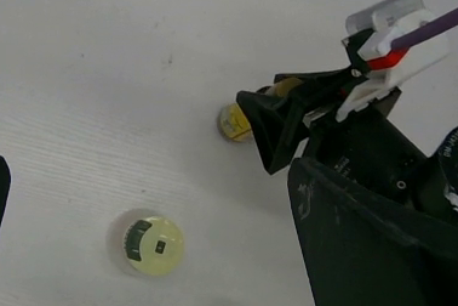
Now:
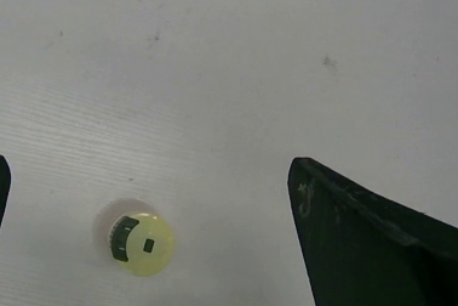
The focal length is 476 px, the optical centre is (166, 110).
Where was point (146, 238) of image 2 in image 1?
[157, 240]
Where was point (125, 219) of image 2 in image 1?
[139, 222]
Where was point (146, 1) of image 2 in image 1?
[160, 27]
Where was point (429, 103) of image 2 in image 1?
[424, 127]
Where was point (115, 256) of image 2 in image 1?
[129, 256]
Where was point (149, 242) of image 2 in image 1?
[161, 244]
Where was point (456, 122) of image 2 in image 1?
hidden
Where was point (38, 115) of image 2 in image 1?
[58, 129]
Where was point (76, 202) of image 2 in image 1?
[92, 210]
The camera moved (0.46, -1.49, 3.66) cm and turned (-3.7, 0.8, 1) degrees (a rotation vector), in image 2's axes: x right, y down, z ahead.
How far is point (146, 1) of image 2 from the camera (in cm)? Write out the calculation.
Match in image 1: (160, 27)
Lens distortion: small
Without the rotation = (160, 27) rotated by (3.7, -0.8, -1) degrees = (151, -5)
Parallax in y = -5 - 1 = -6 px, too small to triangulate
Depth ≈ 48.8 cm
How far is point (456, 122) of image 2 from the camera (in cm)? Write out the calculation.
Match in image 1: hidden, so can't triangulate
Depth ≈ 53.6 cm
